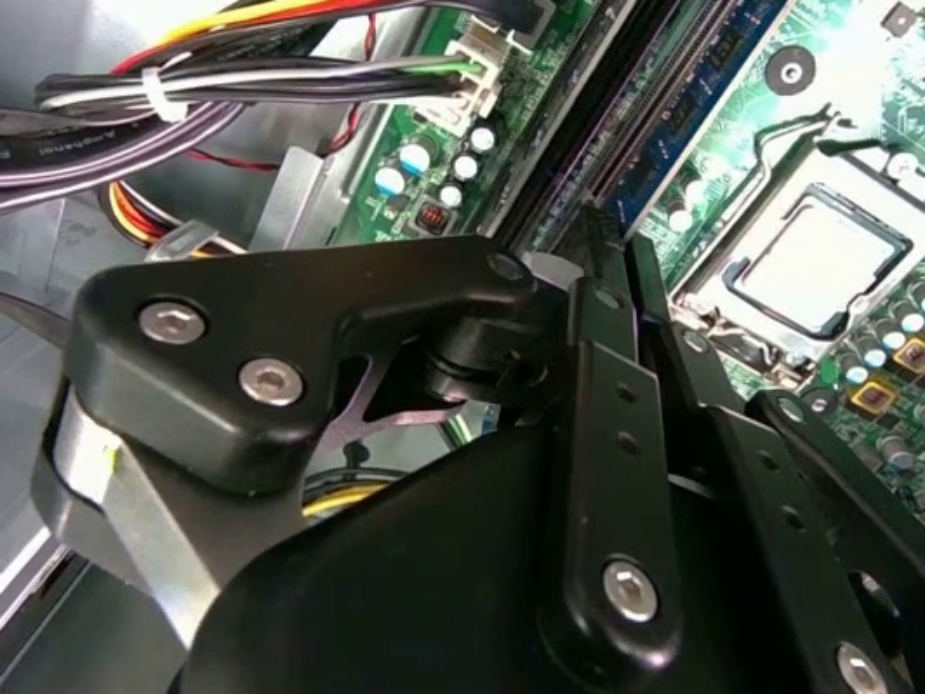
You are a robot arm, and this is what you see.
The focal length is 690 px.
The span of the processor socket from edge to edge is 0.061 m.
